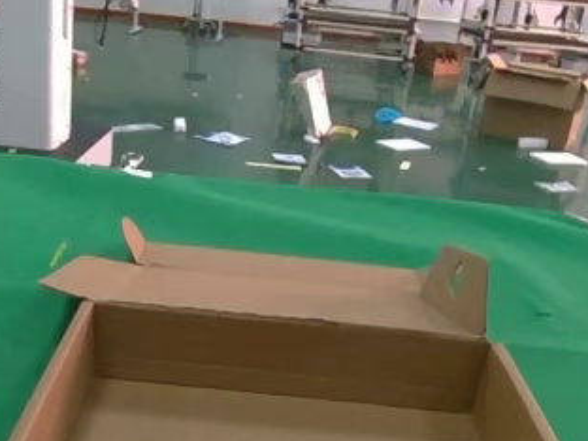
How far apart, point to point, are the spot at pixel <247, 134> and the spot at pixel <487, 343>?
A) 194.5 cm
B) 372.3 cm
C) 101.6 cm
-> B)
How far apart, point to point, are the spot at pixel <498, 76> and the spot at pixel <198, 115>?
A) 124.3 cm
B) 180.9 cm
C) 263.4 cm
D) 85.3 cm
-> B)
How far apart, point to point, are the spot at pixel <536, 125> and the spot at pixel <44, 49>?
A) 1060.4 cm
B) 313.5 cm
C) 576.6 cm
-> B)
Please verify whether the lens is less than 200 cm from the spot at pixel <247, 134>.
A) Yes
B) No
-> B)
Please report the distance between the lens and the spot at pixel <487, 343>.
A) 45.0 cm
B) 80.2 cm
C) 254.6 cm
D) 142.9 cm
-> A)
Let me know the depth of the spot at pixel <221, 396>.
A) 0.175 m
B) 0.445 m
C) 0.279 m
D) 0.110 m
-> B)
